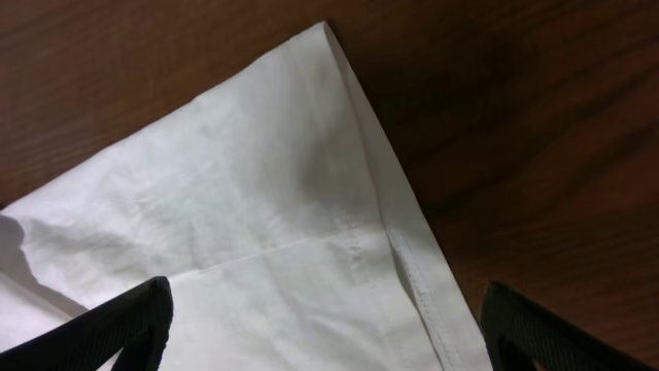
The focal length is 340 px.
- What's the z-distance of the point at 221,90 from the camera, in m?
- 0.187 metres
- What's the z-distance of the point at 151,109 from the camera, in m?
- 0.200 metres
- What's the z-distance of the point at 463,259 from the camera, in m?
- 0.152 metres
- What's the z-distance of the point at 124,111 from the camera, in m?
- 0.204 metres
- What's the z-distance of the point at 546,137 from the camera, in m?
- 0.149 metres
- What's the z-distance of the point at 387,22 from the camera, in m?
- 0.171 metres
